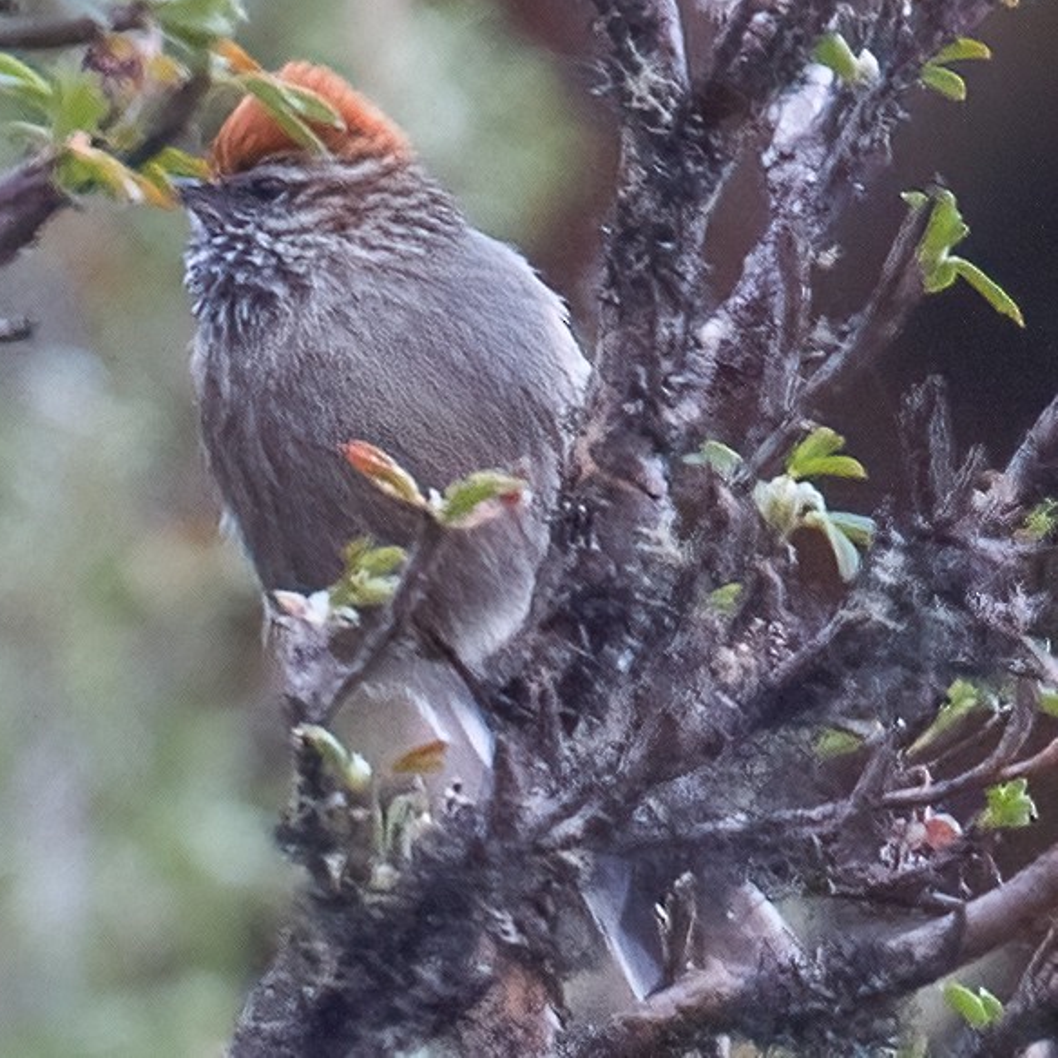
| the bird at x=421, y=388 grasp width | 5.1 cm |
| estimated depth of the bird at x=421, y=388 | 42.6 cm |
